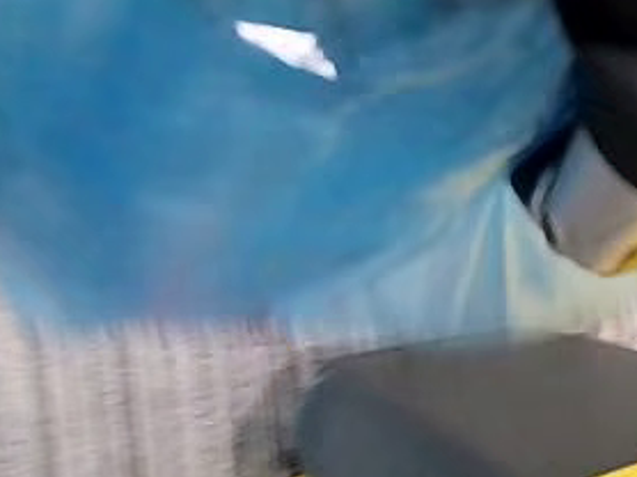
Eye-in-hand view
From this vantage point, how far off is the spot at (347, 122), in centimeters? Approximately 11.5 cm.
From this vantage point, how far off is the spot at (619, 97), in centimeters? Approximately 6.4 cm.
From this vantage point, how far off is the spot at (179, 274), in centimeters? Approximately 13.6 cm.
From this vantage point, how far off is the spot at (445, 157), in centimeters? Approximately 11.6 cm.
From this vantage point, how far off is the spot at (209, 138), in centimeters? Approximately 12.1 cm.
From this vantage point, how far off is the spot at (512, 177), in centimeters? Approximately 11.5 cm.
